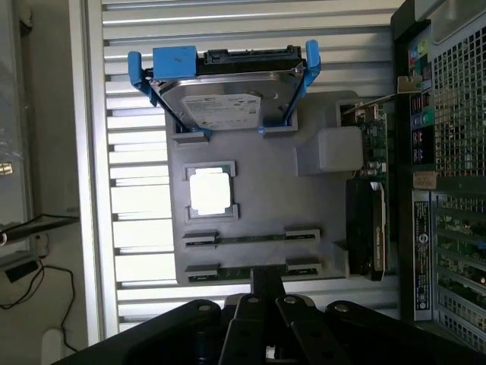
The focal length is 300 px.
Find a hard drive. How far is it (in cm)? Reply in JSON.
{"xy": [224, 106], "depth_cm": 23.9}
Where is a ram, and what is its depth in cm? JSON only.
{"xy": [250, 239], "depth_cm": 33.2}
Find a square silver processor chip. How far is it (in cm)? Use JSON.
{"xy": [209, 191], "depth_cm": 32.1}
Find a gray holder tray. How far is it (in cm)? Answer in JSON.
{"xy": [258, 197], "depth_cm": 33.4}
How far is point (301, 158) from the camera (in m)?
0.297
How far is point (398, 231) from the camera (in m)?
0.328
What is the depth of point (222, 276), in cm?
31.8
